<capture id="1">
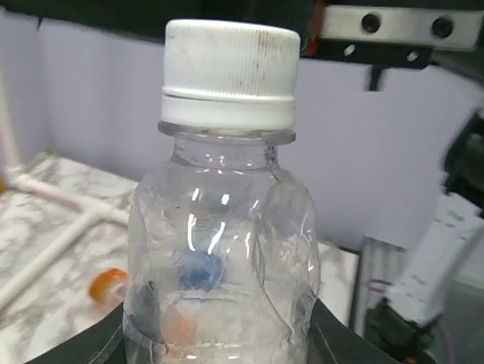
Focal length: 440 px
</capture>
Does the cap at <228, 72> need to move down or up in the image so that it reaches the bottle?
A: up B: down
B

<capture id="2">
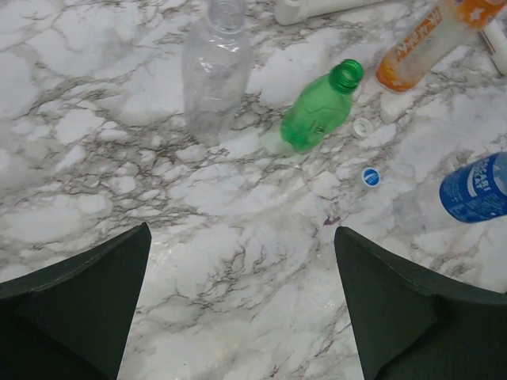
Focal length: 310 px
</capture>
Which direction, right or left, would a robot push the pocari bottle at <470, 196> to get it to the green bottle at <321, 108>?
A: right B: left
B

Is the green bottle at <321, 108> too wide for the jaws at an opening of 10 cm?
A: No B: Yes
A

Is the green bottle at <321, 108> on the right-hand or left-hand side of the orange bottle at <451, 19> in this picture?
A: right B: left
B

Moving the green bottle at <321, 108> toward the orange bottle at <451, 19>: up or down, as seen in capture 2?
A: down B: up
B

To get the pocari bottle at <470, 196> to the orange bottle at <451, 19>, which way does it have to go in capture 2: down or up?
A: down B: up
B

